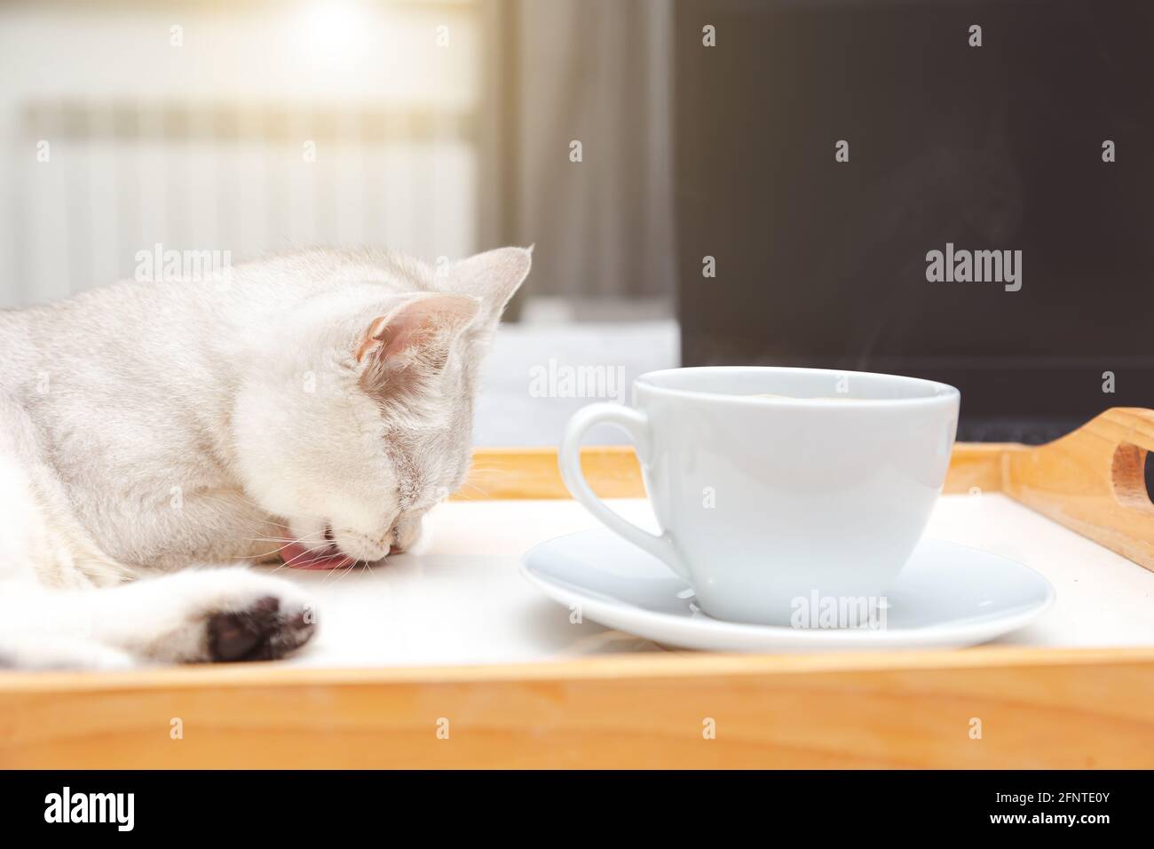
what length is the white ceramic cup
10.9cm

